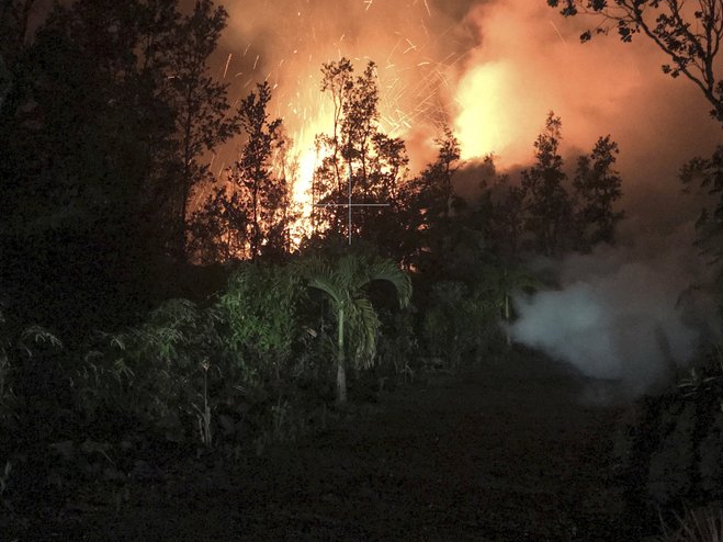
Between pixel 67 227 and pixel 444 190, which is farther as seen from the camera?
pixel 444 190

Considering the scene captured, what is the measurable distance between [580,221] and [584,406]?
34.3 meters

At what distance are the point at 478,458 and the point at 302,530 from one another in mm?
3744

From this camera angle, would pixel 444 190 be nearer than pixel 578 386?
No

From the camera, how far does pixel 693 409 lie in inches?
423

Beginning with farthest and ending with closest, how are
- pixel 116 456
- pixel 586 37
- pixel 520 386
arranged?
pixel 520 386 → pixel 586 37 → pixel 116 456

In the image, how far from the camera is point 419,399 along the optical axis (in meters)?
15.5

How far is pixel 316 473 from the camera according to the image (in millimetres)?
9444

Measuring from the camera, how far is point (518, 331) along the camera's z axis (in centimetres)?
2851

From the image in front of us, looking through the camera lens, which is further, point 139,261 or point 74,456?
point 139,261

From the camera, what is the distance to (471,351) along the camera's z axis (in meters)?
23.8

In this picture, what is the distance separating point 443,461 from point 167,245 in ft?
28.8

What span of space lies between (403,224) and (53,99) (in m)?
22.2

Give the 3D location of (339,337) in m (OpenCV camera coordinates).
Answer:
(-0.38, 1.18, 15.10)

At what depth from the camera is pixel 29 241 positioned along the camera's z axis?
32.6 feet

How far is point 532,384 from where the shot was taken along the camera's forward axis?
18.4 metres

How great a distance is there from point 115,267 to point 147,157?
5167 mm

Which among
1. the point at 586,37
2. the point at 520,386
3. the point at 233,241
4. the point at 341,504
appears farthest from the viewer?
the point at 233,241

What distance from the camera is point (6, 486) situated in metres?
8.05

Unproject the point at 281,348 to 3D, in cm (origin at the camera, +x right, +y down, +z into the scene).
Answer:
(-134, 130, 1436)

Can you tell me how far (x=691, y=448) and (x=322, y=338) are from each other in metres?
8.25

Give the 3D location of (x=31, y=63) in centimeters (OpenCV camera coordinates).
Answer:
(-380, -240, 995)

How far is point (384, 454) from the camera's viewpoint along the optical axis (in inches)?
414
